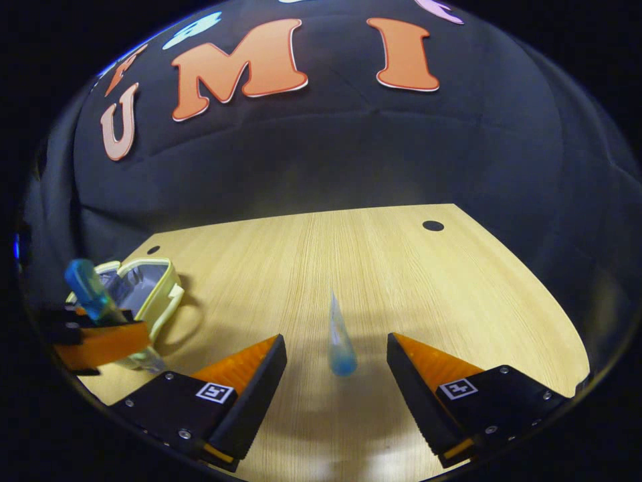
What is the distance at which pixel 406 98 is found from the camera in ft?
1.183

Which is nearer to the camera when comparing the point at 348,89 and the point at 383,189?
the point at 348,89

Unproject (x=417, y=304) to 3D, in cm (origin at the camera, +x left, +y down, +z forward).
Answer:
(-14.1, 10.4, 27.8)

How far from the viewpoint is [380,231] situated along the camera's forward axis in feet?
1.544

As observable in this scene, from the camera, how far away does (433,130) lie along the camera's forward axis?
0.411 m

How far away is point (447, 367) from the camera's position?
0.084 m

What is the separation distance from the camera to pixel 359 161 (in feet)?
1.605

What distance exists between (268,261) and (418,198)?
0.446m

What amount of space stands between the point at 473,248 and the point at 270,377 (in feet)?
1.460

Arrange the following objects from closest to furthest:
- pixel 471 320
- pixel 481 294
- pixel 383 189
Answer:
pixel 471 320 → pixel 481 294 → pixel 383 189

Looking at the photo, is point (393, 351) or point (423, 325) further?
point (423, 325)

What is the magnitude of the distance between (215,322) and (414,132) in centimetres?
61.0

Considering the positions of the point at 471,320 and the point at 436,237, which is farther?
the point at 436,237

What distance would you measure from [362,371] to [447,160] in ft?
1.870

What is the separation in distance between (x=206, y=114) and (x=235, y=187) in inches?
9.98

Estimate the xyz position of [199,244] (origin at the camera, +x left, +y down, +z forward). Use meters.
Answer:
(0.346, 0.007, 0.540)

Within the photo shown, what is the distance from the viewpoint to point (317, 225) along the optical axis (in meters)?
0.536

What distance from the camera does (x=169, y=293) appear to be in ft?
1.001

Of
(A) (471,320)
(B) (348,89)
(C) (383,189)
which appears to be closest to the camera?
(A) (471,320)

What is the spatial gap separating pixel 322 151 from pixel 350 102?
156 mm

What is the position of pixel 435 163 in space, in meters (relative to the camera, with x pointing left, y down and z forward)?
(-0.297, -0.236, 0.472)

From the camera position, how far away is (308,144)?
462 millimetres

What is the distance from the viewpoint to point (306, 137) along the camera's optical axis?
0.448 meters
